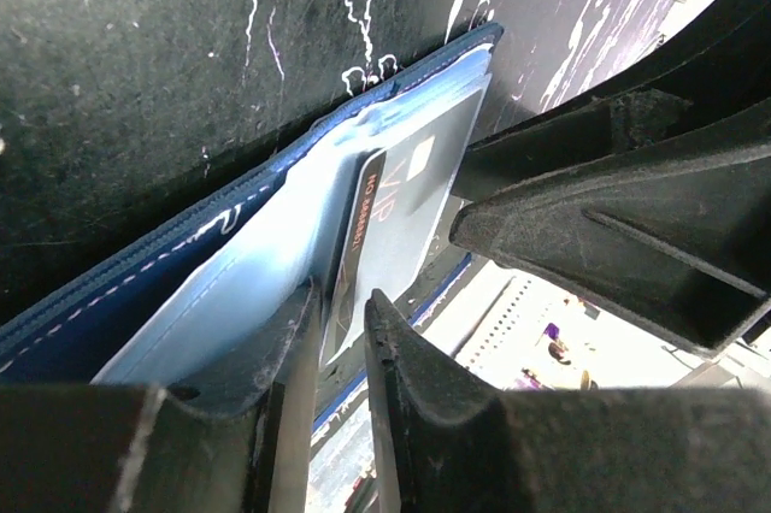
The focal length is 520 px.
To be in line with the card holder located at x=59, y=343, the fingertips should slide 38 mm to the left.
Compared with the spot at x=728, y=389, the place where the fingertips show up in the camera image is higher.
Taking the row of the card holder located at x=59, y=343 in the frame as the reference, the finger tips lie above it.
